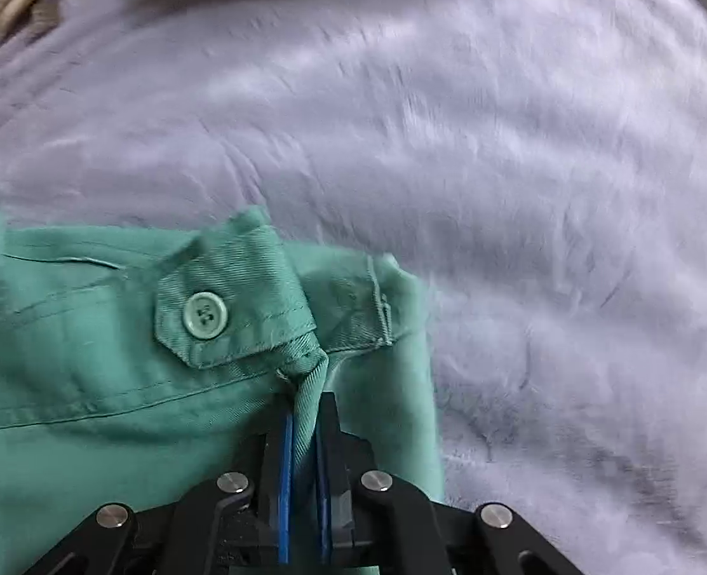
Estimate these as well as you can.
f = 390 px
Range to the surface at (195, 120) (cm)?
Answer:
20.6
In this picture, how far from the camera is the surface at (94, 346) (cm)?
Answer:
13.1
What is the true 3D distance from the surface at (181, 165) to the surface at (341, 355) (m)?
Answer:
0.137
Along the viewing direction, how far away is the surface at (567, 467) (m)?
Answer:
0.125
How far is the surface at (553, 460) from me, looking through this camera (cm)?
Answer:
12.7
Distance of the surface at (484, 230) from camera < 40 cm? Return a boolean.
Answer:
True
